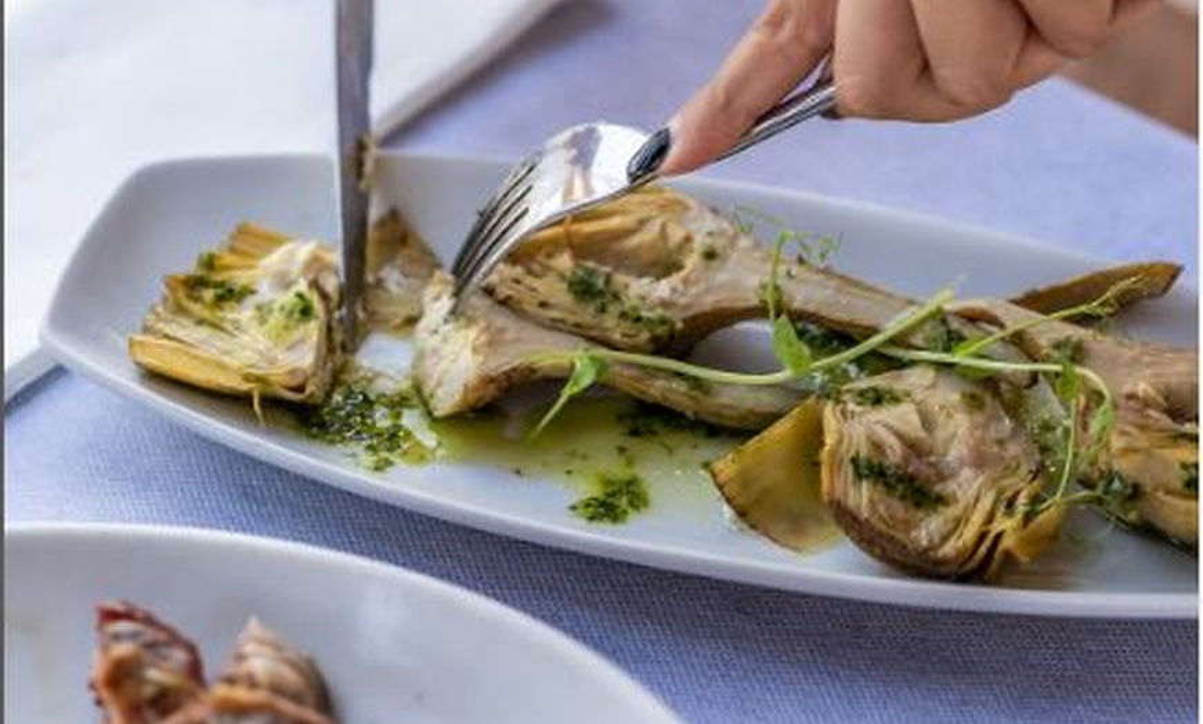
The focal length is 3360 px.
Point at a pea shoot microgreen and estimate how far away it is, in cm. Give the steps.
Position in the image: (958, 354)
Opposite edges: (544, 358), (1112, 399)
Size in pixels = √((1112 - 544)² + (399 - 358)²) = 569 px
Actual size ≈ 13.4 cm
Depth = focal length · actual size / size in pixels = 3360 · 13.4 / 569 = 79.1 cm
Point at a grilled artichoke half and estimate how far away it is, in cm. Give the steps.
Position in the image: (932, 474)
Opposite edges: (827, 405), (1043, 546)
Size in pixels = √((1043 - 827)² + (546 - 405)²) = 258 px
Actual size ≈ 5.8 cm
Depth = focal length · actual size / size in pixels = 3360 · 5.8 / 258 = 75.5 cm
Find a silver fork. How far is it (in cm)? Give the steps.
Position in the image: (593, 178)
Opposite edges: (455, 259), (828, 82)
Size in pixels = √((828 - 455)² + (259 - 82)²) = 413 px
Actual size ≈ 10.2 cm
Depth = focal length · actual size / size in pixels = 3360 · 10.2 / 413 = 83.0 cm
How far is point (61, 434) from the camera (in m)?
0.825
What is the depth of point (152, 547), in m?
0.709
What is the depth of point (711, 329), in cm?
82.5
